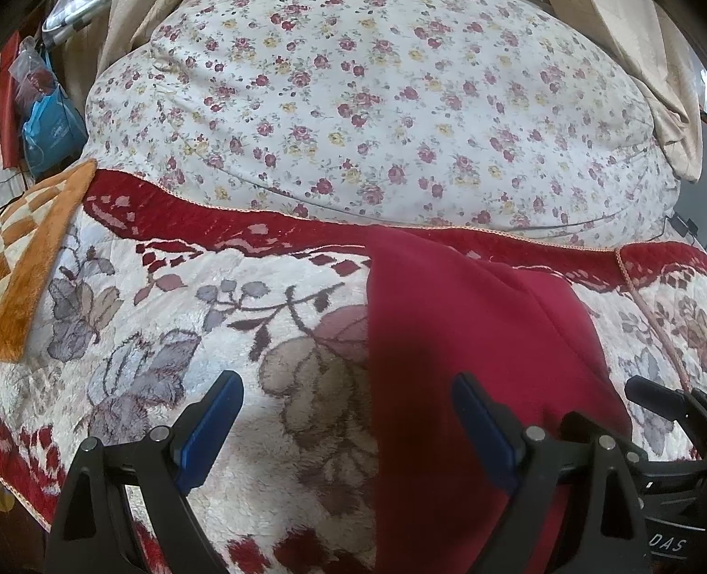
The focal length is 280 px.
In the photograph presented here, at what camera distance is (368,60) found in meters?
0.357

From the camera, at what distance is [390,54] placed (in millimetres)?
346

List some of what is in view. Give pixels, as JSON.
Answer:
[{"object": "blue bag", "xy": [52, 129]}, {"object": "orange checked mat", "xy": [25, 263]}]

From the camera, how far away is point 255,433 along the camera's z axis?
160mm

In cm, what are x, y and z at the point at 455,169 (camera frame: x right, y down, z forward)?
(16.2, -18.8, 40.2)

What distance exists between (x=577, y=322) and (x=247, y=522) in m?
0.265

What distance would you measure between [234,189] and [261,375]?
0.343 meters

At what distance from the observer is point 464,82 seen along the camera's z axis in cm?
36.6

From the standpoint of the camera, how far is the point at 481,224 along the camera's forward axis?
432 mm

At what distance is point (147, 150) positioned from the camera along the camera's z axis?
39.1cm

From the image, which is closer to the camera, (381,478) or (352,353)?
(381,478)

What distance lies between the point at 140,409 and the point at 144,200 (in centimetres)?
35.9

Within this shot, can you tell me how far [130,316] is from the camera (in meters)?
0.237

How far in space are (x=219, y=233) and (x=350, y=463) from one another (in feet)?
1.157

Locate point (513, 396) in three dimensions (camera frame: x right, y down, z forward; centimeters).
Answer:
(8.8, 5.9, 12.8)

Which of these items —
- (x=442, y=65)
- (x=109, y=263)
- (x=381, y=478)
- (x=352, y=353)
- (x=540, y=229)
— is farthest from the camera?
(x=540, y=229)

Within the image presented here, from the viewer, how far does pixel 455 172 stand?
40.3 centimetres

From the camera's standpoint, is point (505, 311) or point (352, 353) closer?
point (505, 311)
